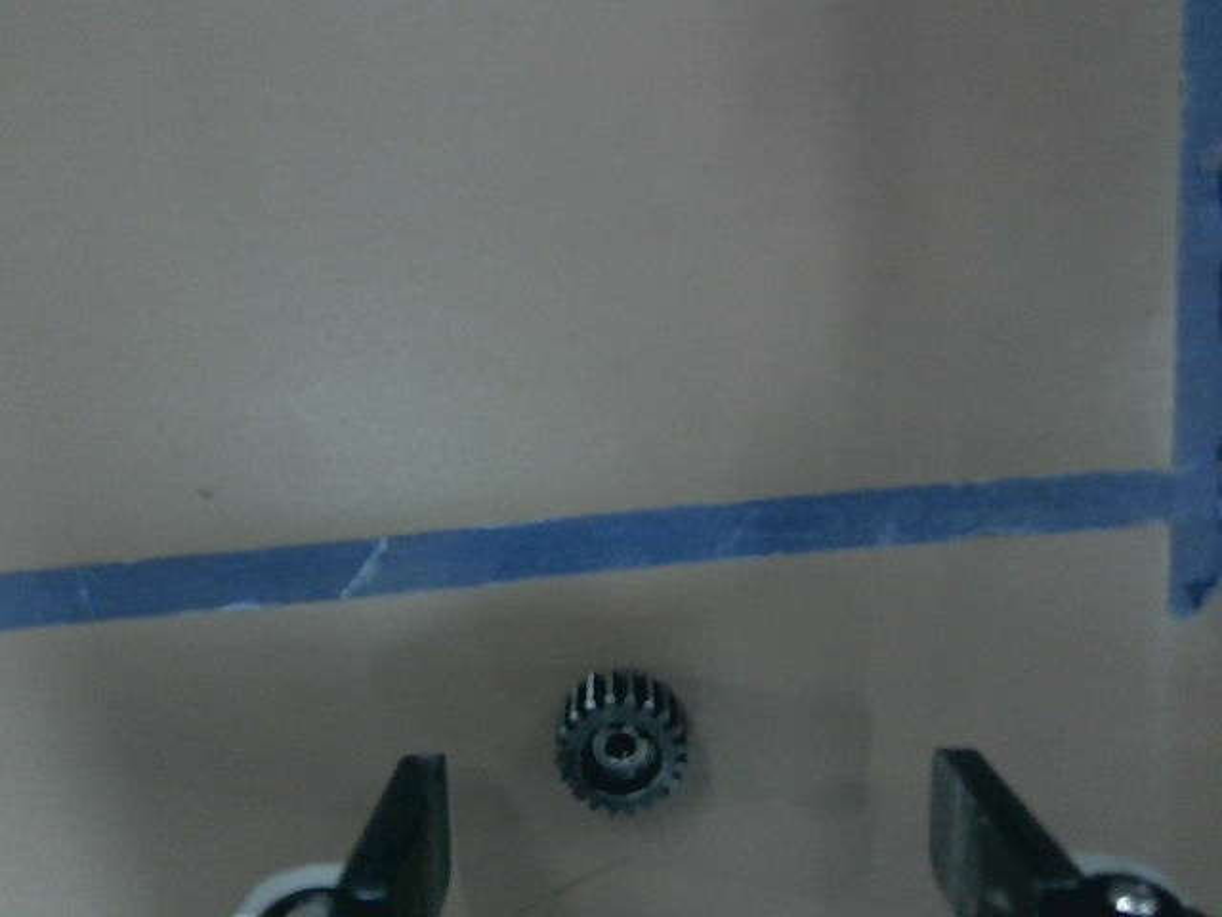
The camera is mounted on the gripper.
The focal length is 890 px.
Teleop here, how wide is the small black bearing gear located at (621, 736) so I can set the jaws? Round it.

2 cm

